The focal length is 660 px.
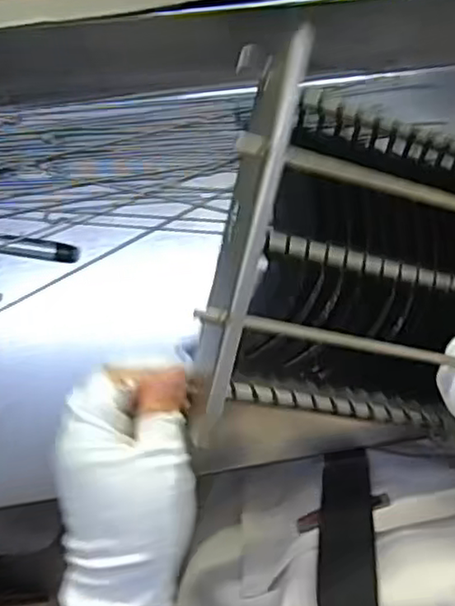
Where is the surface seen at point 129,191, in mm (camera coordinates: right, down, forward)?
(-76, -93, 533)

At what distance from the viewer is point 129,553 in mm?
330

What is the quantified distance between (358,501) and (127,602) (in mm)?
150

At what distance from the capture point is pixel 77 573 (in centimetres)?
33.1

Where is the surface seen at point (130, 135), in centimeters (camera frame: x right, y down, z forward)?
(-7.5, -13.7, 52.6)

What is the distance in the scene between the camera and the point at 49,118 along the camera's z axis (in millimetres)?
530

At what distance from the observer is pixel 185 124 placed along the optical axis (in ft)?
1.725

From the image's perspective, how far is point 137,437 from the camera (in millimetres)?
349

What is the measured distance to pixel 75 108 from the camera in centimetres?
53.1

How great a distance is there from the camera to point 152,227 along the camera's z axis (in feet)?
1.743

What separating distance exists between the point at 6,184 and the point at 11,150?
0.027m

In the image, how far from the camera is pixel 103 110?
0.530m

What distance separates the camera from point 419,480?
1.557ft

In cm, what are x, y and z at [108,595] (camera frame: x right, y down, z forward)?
(-5.3, 13.3, 32.8)
